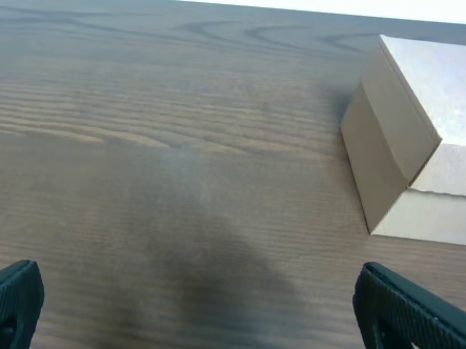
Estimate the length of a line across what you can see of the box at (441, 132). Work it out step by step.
Real size ≈ 15.7 cm
Opposite edges: (429, 240), (451, 46)
Apparent size = √((451 - 429)² + (240 - 46)²) = 195 px
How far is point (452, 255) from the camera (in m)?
0.258
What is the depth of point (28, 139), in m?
0.319
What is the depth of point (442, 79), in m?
0.238
